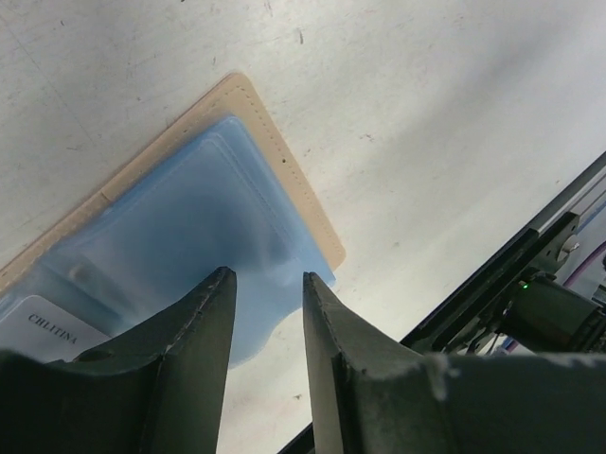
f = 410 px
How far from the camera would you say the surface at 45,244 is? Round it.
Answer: approx. 12 cm
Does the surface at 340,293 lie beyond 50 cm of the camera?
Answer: no
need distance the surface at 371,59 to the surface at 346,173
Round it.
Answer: approx. 5 cm
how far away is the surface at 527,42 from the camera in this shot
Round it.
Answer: approx. 23 cm
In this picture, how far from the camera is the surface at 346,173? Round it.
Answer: approx. 18 cm
